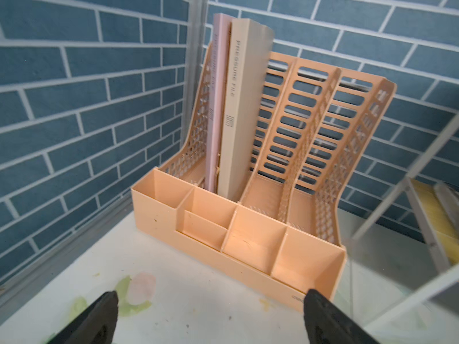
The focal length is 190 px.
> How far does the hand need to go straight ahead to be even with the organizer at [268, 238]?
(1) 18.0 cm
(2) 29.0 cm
(1)
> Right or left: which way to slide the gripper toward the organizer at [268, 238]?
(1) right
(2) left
(1)
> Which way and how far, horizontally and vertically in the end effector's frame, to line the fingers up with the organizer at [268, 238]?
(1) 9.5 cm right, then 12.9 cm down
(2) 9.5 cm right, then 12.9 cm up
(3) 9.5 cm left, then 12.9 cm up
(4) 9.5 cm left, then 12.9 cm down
(1)
